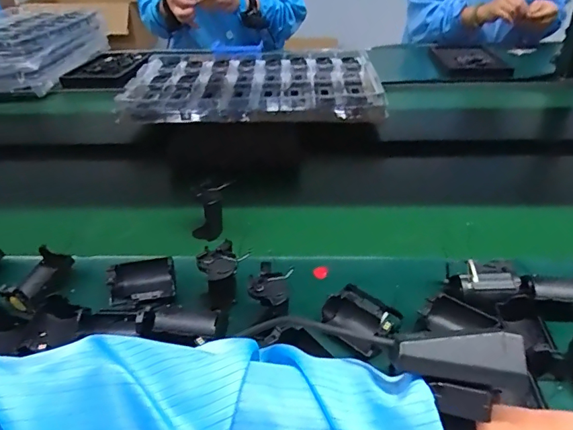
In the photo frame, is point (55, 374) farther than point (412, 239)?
No

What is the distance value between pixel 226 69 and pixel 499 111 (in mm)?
612

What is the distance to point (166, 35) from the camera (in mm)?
1334

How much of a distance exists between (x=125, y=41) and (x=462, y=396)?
6.668 feet

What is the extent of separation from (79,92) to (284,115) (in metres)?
0.590

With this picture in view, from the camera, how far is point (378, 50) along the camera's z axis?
4.226 feet

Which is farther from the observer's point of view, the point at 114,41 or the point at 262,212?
the point at 114,41

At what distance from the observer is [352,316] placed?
1.640 feet

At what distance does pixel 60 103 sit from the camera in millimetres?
1097

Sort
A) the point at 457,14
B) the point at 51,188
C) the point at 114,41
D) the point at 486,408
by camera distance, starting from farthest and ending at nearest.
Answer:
1. the point at 114,41
2. the point at 457,14
3. the point at 51,188
4. the point at 486,408

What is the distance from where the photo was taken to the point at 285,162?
78.7 cm

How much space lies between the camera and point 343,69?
977 mm

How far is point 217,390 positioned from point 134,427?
0.045 m

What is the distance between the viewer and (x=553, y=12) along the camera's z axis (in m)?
1.247

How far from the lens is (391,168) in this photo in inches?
31.53

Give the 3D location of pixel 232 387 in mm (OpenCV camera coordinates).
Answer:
(-30, 95, 257)

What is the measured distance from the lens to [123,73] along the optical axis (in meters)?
1.121

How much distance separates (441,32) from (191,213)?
1.016 m

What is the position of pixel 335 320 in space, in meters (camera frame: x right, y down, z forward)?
(0.053, 0.114, 0.502)

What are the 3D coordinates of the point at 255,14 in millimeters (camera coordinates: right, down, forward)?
(-84, -546, 1263)

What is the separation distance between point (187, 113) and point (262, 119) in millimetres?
141

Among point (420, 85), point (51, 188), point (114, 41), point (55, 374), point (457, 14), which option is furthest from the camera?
point (114, 41)

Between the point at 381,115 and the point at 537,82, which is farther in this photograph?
the point at 537,82
